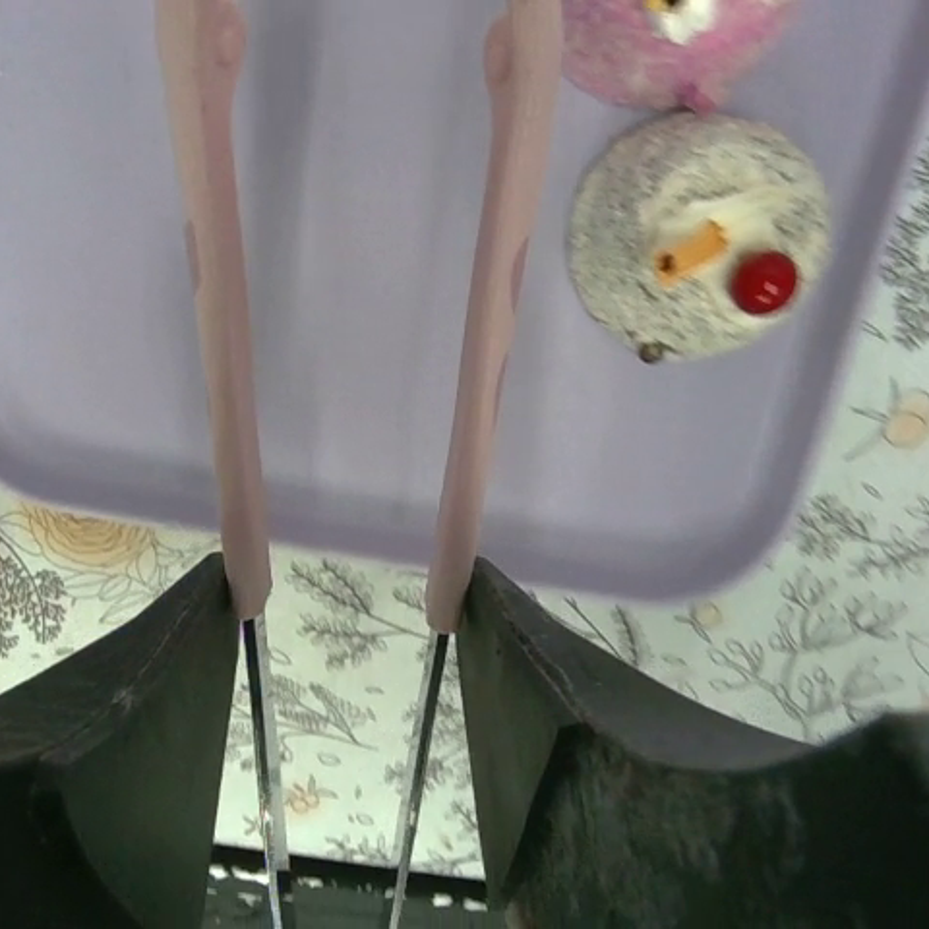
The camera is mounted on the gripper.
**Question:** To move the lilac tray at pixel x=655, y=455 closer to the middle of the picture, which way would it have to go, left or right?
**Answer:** Left.

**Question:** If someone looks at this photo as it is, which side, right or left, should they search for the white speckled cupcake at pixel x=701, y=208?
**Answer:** Right.

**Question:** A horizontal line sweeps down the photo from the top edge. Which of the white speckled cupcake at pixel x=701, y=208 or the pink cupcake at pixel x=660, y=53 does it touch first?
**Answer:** The pink cupcake.

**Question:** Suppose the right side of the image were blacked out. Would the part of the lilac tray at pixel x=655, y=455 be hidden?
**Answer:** Yes.

